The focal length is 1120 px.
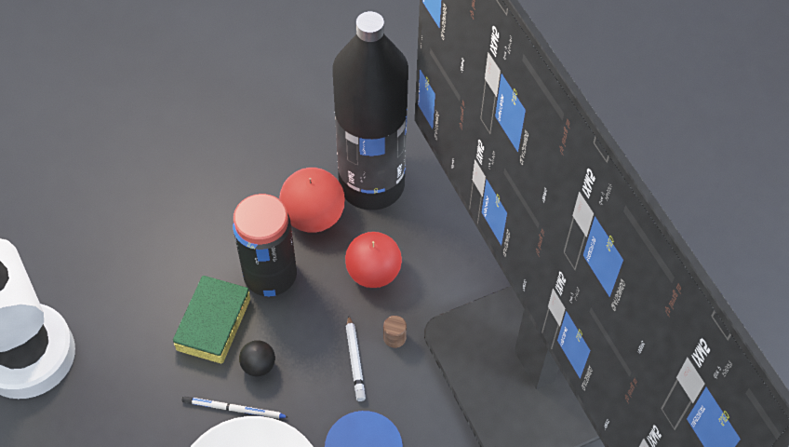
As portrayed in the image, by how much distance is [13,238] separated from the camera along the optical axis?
4.696ft

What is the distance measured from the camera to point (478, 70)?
1090 millimetres

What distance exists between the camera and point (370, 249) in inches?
53.32

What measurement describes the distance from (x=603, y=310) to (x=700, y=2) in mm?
815

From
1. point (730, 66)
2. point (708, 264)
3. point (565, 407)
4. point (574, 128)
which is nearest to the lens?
point (574, 128)

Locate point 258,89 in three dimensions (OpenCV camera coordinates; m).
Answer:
(-0.191, -0.187, 1.566)

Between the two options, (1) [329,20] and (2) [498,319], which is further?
(1) [329,20]

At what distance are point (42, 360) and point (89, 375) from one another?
59 millimetres

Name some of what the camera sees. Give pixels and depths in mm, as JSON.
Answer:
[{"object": "pencil", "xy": [355, 360], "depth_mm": 1334}, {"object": "bottle", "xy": [370, 115], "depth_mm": 1291}]

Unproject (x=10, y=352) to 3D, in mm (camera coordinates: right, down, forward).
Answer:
(-434, 146, 1260)

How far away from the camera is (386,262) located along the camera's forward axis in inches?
53.29

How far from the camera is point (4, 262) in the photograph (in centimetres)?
120.0

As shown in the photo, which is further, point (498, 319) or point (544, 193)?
point (498, 319)

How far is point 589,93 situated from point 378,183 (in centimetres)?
36.0

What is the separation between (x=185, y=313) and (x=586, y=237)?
562 mm

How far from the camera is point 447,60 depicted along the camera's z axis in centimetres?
116.7

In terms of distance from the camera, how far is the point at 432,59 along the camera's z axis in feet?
3.971

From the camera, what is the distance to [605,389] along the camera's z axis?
1077mm
